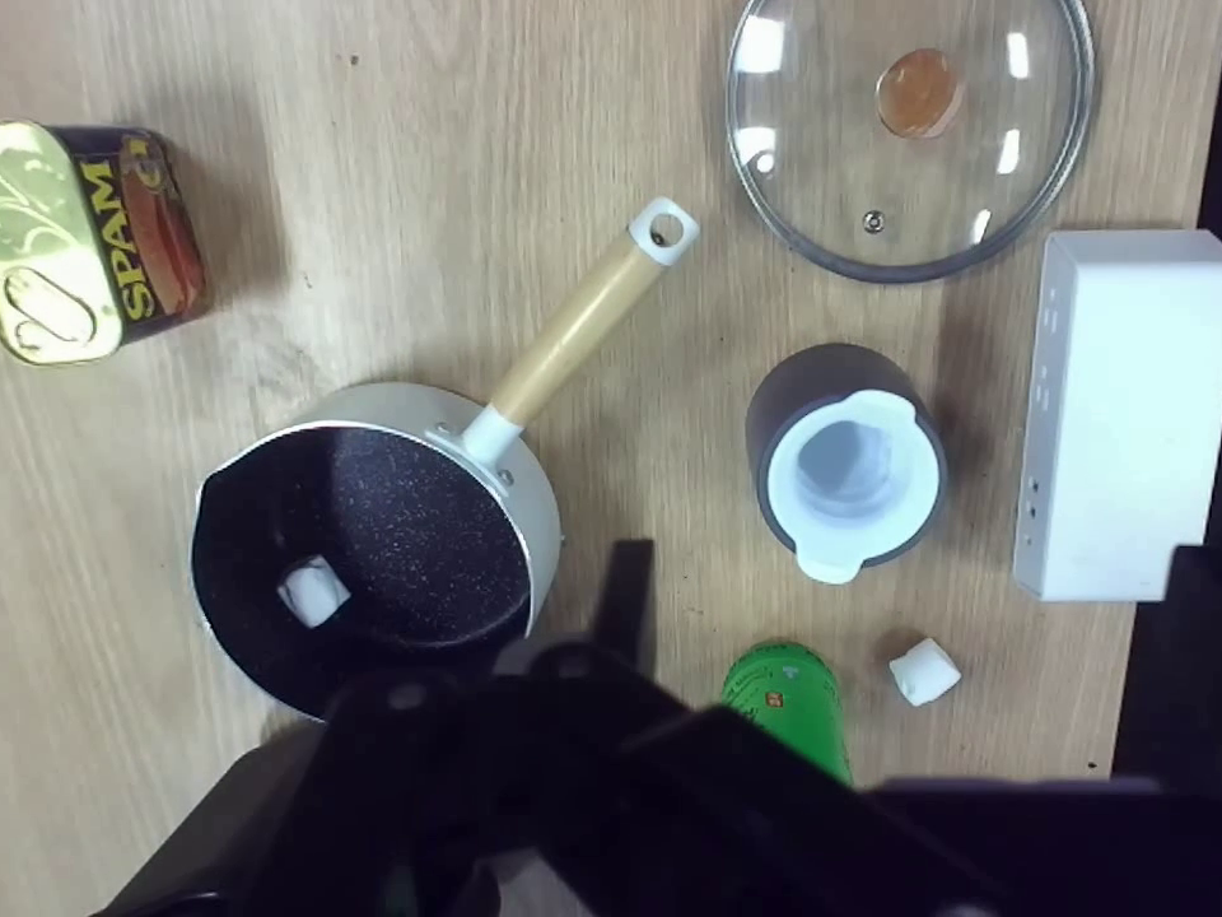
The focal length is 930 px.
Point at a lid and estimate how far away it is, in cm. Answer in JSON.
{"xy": [909, 106], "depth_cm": 40.0}
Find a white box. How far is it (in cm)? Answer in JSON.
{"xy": [1146, 284], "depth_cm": 41.7}
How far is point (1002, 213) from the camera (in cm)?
47.1
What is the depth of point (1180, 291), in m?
0.417
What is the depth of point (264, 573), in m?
0.504
